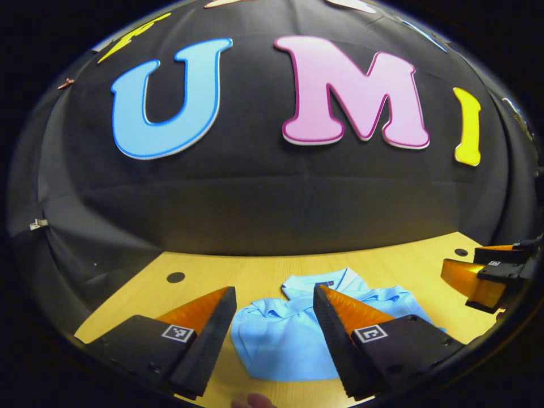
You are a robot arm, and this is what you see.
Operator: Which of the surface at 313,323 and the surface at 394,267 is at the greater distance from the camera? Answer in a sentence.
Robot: The surface at 394,267 is further away.
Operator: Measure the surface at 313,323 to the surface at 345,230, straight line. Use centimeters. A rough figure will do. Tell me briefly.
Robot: Estimated: 25 cm.
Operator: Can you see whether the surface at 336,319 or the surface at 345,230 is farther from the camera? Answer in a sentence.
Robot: The surface at 345,230 is more distant.
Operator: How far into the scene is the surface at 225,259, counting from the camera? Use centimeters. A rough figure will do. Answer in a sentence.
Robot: The depth is 48 cm.
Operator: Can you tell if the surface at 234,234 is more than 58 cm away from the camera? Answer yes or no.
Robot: no
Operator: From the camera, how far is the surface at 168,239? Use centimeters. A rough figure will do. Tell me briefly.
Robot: Roughly 45 cm from the viewpoint.
